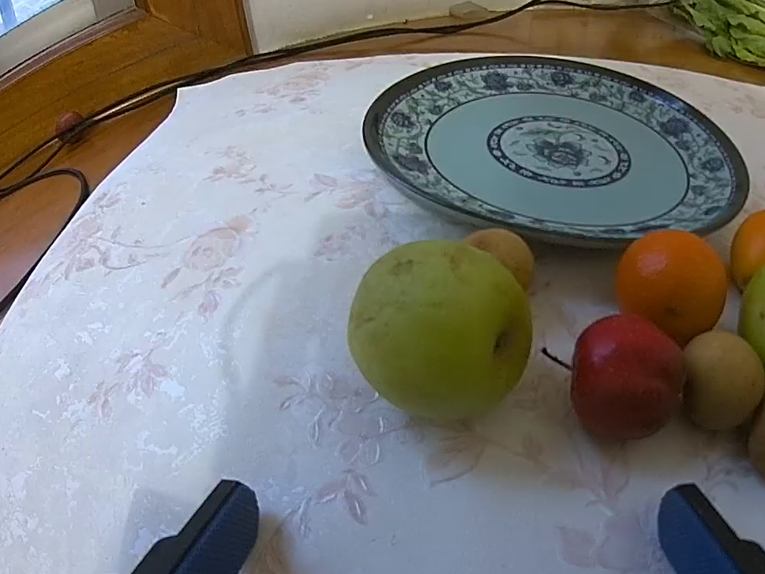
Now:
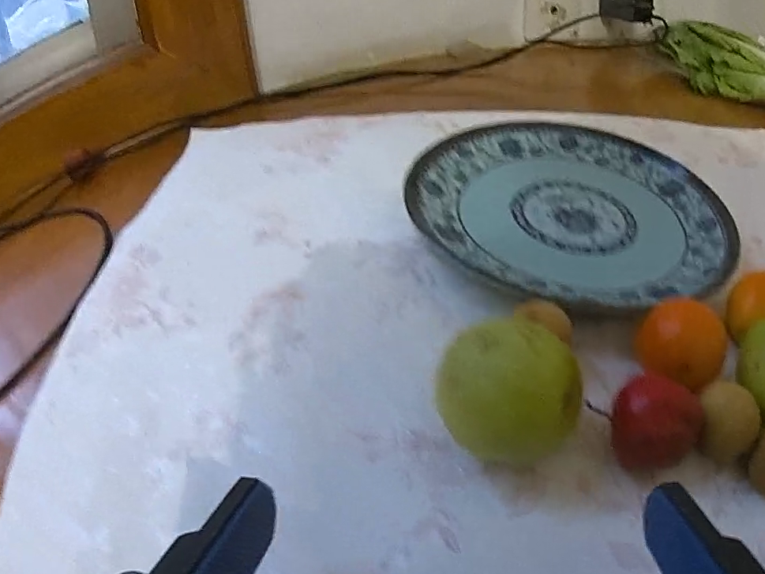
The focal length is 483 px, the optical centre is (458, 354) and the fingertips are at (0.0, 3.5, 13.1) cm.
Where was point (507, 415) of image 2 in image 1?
[421, 354]
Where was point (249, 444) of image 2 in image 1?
[163, 387]
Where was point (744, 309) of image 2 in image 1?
[752, 252]
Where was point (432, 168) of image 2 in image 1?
[403, 100]
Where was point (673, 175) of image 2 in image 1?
[677, 112]
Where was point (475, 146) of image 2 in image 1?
[456, 80]
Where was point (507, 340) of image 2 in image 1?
[426, 264]
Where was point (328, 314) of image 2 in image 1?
[267, 248]
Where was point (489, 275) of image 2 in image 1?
[449, 205]
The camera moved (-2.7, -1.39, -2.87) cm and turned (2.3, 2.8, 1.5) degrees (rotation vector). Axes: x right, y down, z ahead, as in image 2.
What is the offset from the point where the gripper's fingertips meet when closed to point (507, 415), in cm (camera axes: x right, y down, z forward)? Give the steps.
In image 1: (421, 354)
Lens distortion: small
With the camera's turn undone = (421, 354) rotated by (-2.3, -2.8, -1.5) degrees = (397, 375)
Shift in x = 397 - 507 = -110 px
Pixels from centre = 397 - 458 = -61 px
Depth = (focal length × move right - pixels from centre × move ahead) / shift = (483 × (-2.7) - (-61) × (-2.87)) / (-110) = (-1304.1 - 175.07) / (-110) = -1479.17 / (-110) = 13.4 cm
Right of the camera = (x - centre x) × depth / focal length = (507 - 458) × 13.4 / 483 = 1.4 cm
Down from the camera = (y - centre y) × depth / focal length = (415 - 354) × 13.4 / 483 = 1.7 cm
Offset = (right, down, depth) - fingertips = (1.4, 1.7, 13.4) - (0.0, 3.5, 13.1) = (1.4, -1.8, 0.3) cm
Would closing now pinch that exact spot? maybe
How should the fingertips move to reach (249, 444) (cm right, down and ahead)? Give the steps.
In image 1: (163, 387)
Lens distortion: too large to triangulate
Depth by eye ≈ 15.7 cm
Right of the camera ≈ -7.4 cm
Down from the camera ≈ 3.2 cm
Offset = (right, down, depth) - fingertips = (-7.4, 3.2, 15.7) - (0.0, 3.5, 13.1) = (-7.4, -0.3, 2.6) cm
Would closing now pinch that exact spot? no
